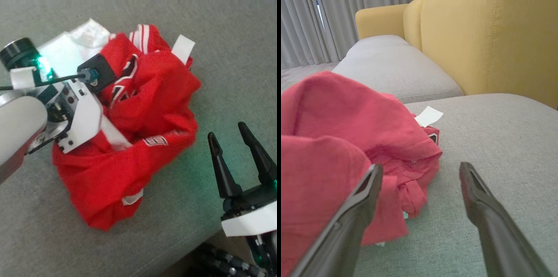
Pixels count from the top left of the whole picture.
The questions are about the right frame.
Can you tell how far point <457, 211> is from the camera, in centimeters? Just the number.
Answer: 18.5
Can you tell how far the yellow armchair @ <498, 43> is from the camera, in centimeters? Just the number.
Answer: 52.6
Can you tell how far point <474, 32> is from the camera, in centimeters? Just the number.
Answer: 57.4
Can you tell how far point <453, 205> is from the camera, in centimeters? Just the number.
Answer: 19.0
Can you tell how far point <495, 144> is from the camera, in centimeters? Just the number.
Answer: 27.4
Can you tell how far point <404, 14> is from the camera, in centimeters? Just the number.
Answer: 217.7
